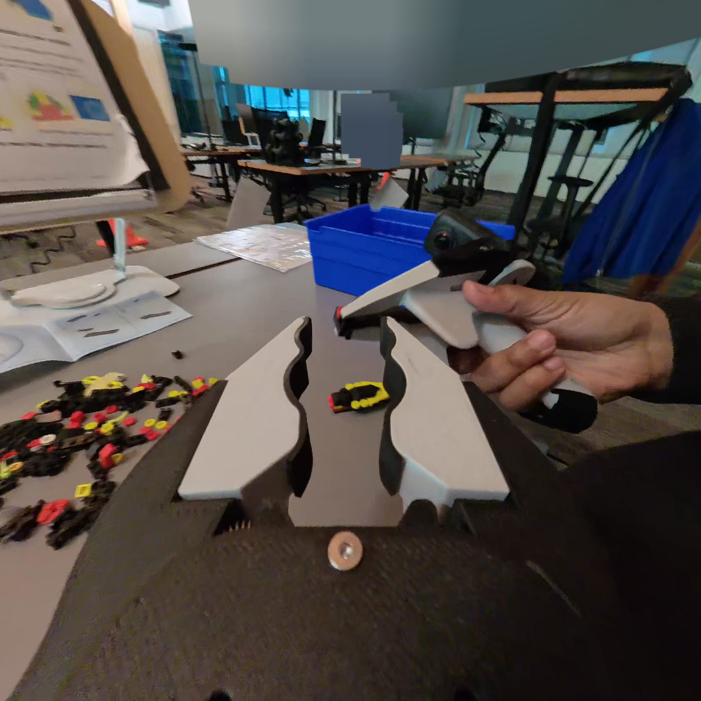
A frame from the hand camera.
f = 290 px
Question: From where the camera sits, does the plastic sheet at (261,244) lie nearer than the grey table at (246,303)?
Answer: No

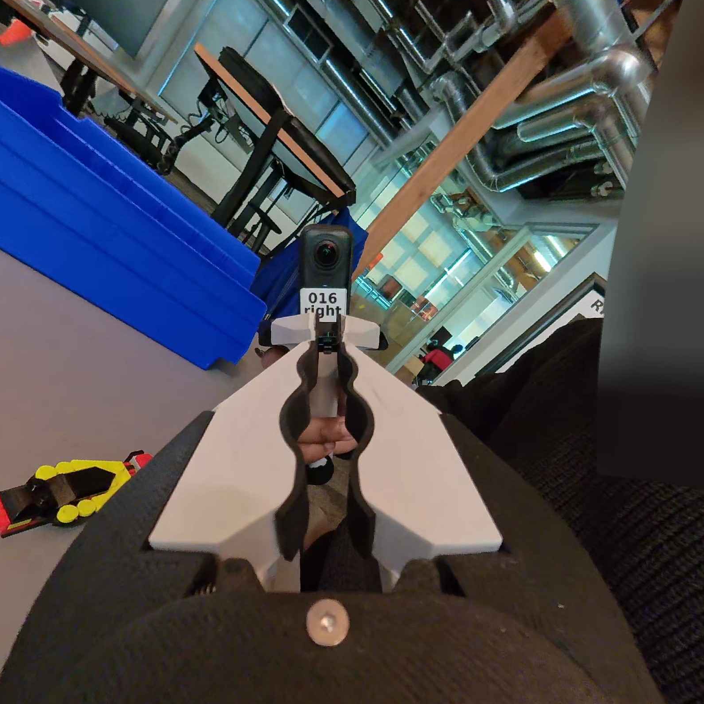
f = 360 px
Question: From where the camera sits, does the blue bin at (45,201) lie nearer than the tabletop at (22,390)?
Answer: No

